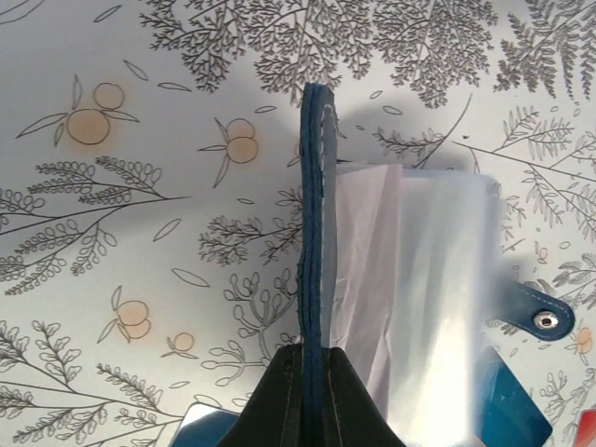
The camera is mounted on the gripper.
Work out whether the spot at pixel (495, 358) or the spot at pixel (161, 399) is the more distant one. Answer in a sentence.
The spot at pixel (495, 358) is more distant.
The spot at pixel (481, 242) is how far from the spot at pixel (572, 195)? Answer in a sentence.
They're about 110 millimetres apart.
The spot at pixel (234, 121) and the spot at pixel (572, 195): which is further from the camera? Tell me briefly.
the spot at pixel (572, 195)
